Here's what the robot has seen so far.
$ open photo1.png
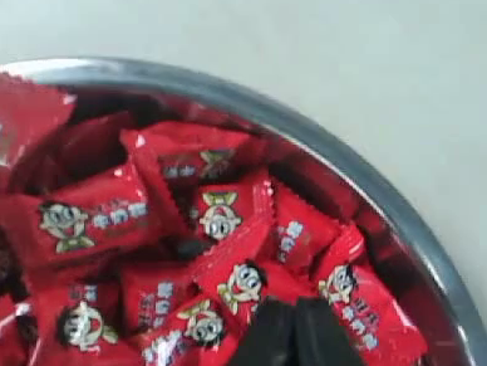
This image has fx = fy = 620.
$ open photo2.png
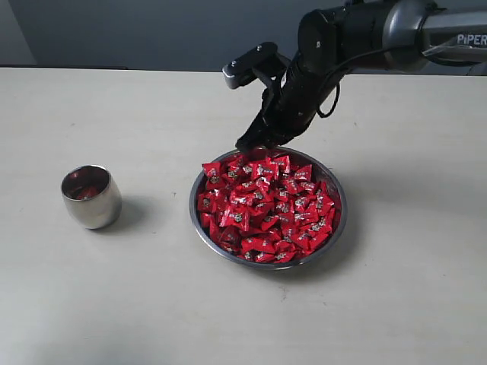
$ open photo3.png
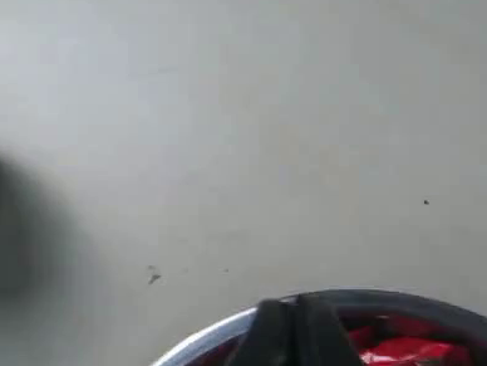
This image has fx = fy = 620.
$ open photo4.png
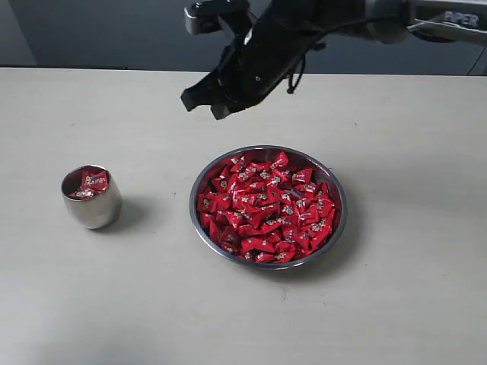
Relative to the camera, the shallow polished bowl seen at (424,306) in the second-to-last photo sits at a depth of 21.7 centimetres.
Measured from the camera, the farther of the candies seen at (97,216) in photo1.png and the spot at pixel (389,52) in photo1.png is the spot at pixel (389,52) in photo1.png.
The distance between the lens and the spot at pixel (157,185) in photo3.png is 28.9 centimetres.
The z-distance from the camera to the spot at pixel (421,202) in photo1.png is 20.8 centimetres.
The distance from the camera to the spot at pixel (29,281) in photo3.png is 29.0 centimetres.
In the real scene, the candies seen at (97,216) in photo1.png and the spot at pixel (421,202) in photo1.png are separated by 10.7 centimetres, point to point.
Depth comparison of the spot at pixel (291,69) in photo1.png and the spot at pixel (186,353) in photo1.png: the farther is the spot at pixel (291,69) in photo1.png.
